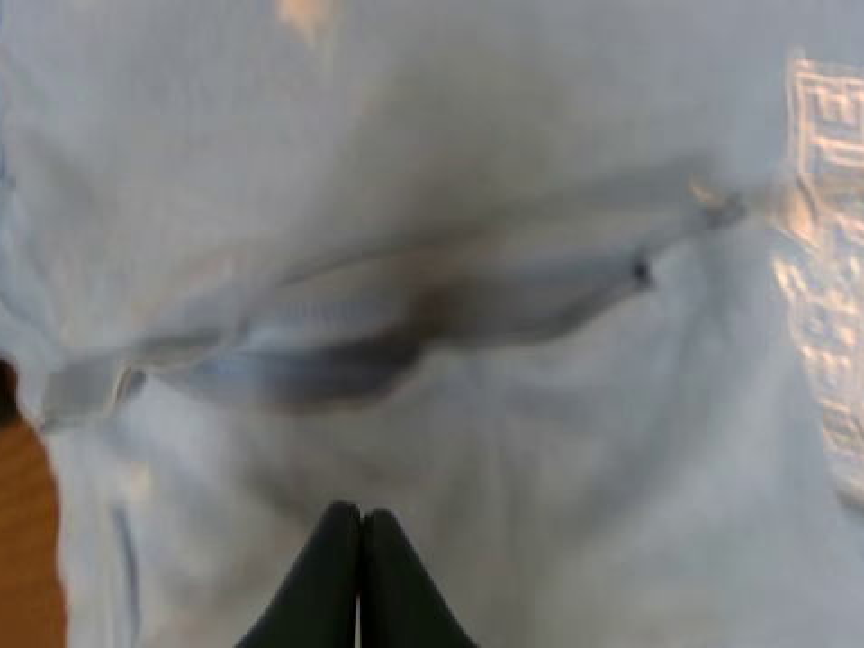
Fingertips to the fabric at column 351, row 276, what's the distance?
1) 4.1 cm
2) 8.3 cm
2)

